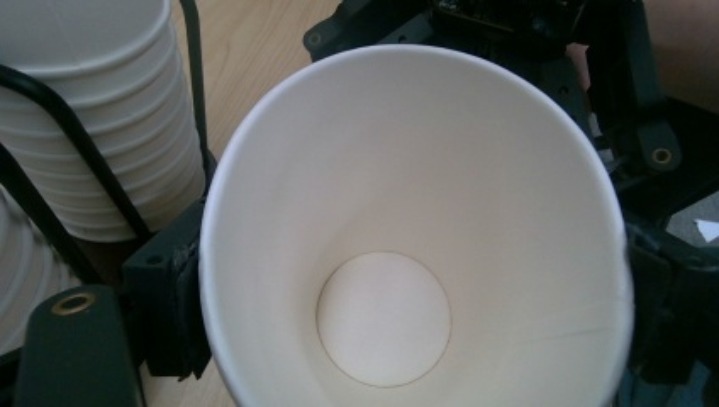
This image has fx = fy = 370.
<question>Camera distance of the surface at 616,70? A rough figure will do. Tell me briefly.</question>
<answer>Estimated at 5 inches.</answer>
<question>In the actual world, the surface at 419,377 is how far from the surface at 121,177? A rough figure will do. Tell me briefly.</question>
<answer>Close to 6 inches.</answer>
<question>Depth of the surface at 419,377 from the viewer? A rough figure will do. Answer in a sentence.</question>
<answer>It's roughly 5 inches from the lens.</answer>
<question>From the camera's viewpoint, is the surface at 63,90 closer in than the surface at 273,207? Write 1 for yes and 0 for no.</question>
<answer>0</answer>
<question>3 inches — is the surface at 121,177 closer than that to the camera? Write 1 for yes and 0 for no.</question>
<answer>0</answer>
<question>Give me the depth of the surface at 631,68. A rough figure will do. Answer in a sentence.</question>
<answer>The camera is 5 inches from the surface at 631,68.</answer>
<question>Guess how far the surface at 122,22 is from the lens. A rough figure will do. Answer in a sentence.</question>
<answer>I'd say 5 inches.</answer>
